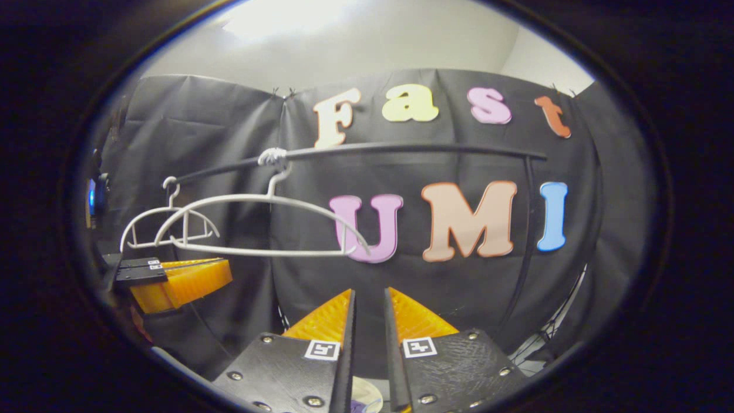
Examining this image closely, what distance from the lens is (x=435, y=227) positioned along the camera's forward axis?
532 millimetres

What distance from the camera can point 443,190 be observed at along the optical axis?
518mm

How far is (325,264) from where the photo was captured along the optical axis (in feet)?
2.249

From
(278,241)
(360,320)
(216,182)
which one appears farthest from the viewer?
(278,241)

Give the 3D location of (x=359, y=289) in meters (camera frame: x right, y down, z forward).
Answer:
(-0.028, 0.352, 0.637)

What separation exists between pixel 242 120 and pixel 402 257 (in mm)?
942

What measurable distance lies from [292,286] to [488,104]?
1.159 meters

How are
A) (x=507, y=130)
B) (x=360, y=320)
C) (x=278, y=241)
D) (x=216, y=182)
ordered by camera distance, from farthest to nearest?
1. (x=278, y=241)
2. (x=360, y=320)
3. (x=216, y=182)
4. (x=507, y=130)

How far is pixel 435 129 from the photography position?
534 millimetres

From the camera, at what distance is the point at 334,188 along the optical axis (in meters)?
0.659

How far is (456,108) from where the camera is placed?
508 mm

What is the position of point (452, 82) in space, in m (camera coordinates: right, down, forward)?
(0.322, -0.540, 0.510)

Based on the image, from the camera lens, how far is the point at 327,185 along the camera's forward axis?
67.0cm

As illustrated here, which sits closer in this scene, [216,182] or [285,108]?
[216,182]

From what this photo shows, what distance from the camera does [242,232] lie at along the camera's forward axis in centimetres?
64.5

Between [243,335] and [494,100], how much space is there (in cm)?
149.7

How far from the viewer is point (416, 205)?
557 mm

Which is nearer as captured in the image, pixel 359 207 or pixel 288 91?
pixel 359 207

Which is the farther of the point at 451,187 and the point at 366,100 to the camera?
the point at 366,100

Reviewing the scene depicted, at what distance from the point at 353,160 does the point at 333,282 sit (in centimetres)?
52.5

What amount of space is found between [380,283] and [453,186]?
1.444ft

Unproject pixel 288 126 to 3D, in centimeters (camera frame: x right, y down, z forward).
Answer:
(-36.7, -43.0, 75.7)

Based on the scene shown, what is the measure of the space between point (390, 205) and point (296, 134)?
0.553m
